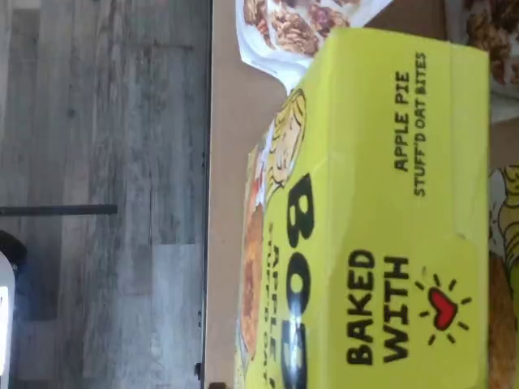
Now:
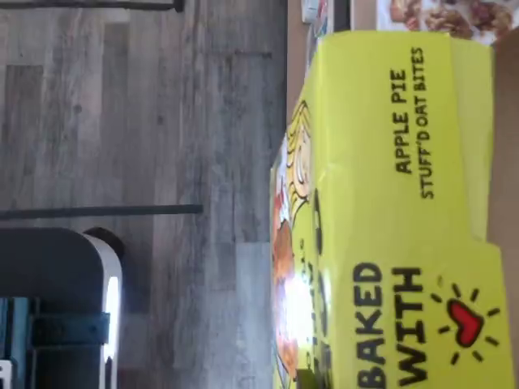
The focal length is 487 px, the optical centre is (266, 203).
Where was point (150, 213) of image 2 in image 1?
[58, 214]
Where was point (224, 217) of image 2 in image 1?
[140, 218]
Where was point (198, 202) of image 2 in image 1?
[112, 201]
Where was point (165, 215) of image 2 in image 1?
[76, 215]
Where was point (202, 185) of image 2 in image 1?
[117, 183]
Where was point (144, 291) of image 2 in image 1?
[51, 296]
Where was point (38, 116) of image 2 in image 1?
out of view
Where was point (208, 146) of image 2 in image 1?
[124, 142]
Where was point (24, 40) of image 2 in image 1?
out of view
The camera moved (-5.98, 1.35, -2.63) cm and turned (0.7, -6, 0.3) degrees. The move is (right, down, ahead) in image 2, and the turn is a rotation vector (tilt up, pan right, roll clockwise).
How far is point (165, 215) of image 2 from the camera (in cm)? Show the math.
Match in image 1: (76, 215)
Lens distortion: small
Without the rotation = (76, 215) rotated by (-0.7, 6, -0.3) degrees = (133, 221)
Shift in x = 133 - 165 = -32 px
Pixels from centre = 133 - 266 = -133 px
Depth = (focal length · move right - pixels from centre · move ahead) / shift = (487 · (-5.98) - (-133) · (-2.63)) / (-32) = (-2912.26 - 349.79) / (-32) = -3262.05 / (-32) = 101.9 cm
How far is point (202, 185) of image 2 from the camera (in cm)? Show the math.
Match in image 1: (117, 183)
Lens distortion: small
Without the rotation = (117, 183) rotated by (-0.7, 6, -0.3) degrees = (171, 190)
Shift in x = 171 - 202 = -31 px
Pixels from centre = 171 - 266 = -95 px
Depth = (focal length · move right - pixels from centre · move ahead) / shift = (487 · (-5.98) - (-95) · (-2.63)) / (-31) = (-2912.26 - 249.85) / (-31) = -3162.11 / (-31) = 102.0 cm
